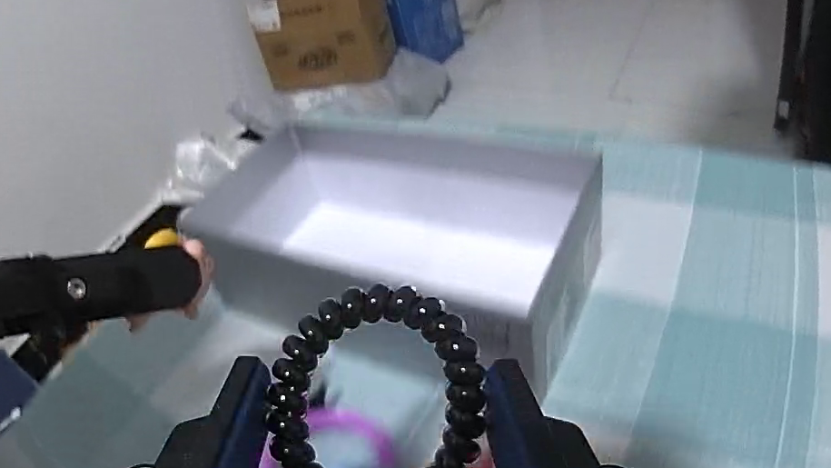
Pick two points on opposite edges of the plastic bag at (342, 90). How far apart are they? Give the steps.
Real size ~ 49.2 cm
Edges: (233, 103), (448, 79)
Apparent size = sqrt((448 - 233)**2 + (103 - 79)**2) = 216 px
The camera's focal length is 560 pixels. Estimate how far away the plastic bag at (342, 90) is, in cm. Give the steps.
Distance from the camera = focal length * real size / apparent size = 560 * 49.2 / 216 = 127.6 cm
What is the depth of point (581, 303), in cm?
23.6
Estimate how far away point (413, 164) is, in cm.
29.0
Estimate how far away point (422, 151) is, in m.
0.28
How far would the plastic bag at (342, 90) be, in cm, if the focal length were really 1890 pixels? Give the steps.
Distance from the camera = focal length * real size / apparent size = 1890 * 49.2 / 216 = 430.5 cm
